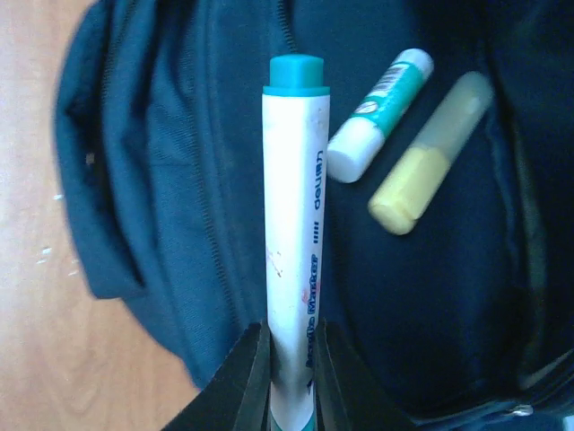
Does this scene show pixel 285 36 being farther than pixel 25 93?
No

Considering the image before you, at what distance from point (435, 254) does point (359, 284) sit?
0.052 meters

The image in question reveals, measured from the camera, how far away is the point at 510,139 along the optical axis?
21.0cm

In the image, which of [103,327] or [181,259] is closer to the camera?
[181,259]

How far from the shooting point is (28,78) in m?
0.201

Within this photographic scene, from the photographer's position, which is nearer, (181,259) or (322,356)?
(322,356)

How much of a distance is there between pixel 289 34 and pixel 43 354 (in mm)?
227

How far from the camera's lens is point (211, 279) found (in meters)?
0.132

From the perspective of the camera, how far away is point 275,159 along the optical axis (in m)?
0.070

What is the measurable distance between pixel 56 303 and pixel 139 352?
6.0 centimetres

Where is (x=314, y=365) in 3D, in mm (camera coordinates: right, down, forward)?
(6, 34, 81)

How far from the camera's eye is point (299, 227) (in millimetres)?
72

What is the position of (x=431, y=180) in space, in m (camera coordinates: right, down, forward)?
(0.066, -0.016, 0.160)

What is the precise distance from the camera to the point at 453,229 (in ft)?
0.653

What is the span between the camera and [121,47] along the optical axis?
153 mm

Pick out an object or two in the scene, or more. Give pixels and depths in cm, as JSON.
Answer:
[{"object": "student bag", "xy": [431, 296], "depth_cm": 19.0}]

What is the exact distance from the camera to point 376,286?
0.175 metres

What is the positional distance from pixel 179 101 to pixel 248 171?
0.043m
